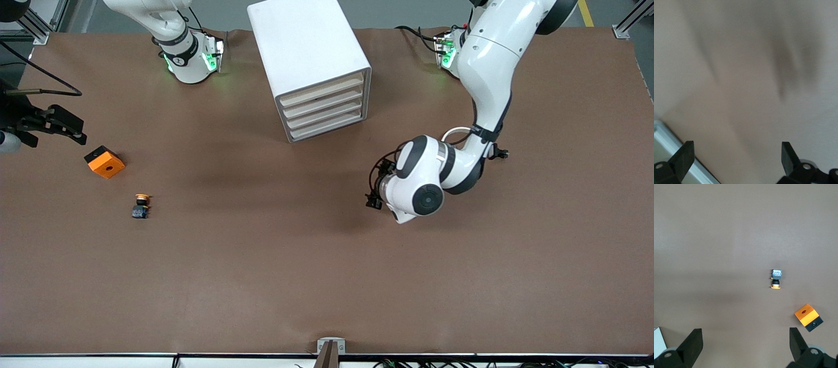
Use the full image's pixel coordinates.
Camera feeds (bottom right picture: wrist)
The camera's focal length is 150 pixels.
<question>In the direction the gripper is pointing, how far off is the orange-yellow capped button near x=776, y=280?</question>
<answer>The orange-yellow capped button near x=776, y=280: 17.3 in.</answer>
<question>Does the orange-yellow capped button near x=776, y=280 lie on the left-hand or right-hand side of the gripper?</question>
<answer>Right, I think.</answer>
